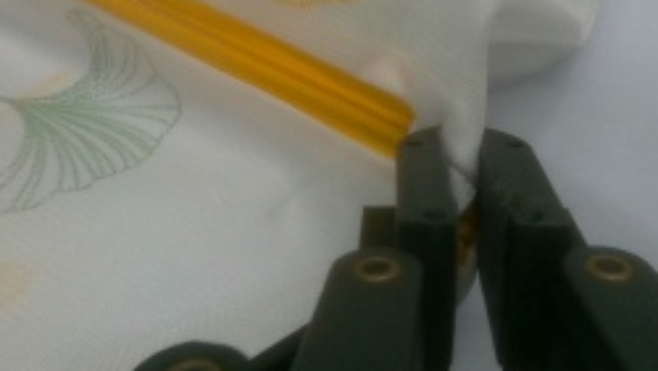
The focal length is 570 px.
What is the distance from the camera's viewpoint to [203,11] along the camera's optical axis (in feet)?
0.460

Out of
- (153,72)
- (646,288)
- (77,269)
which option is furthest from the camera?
(153,72)

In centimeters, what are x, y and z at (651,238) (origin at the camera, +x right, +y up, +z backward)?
(7.8, -1.3, -13.1)

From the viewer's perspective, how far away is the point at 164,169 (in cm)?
13.0

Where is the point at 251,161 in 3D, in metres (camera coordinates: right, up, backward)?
(-0.017, 0.006, -0.130)

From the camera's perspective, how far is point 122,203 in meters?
0.125

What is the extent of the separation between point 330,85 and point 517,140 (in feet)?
0.155

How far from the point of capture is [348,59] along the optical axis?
127 mm

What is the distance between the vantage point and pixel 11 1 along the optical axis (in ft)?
0.523

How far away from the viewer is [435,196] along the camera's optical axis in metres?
0.081

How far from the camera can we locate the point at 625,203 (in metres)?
0.134

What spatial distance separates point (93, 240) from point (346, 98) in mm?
58

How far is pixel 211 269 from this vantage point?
116mm

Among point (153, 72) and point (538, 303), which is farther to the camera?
point (153, 72)

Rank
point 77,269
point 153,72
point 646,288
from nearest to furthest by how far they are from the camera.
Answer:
point 646,288, point 77,269, point 153,72

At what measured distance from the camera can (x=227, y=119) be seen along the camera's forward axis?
136 millimetres

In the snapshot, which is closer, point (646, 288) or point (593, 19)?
point (646, 288)

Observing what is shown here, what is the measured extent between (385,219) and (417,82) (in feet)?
0.131

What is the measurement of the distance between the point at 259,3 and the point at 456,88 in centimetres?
5.5

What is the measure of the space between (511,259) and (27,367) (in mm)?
84

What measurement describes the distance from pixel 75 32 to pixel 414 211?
11.7 cm

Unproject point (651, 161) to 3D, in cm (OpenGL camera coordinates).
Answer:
(8.3, 0.6, -13.7)

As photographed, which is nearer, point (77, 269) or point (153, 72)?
point (77, 269)
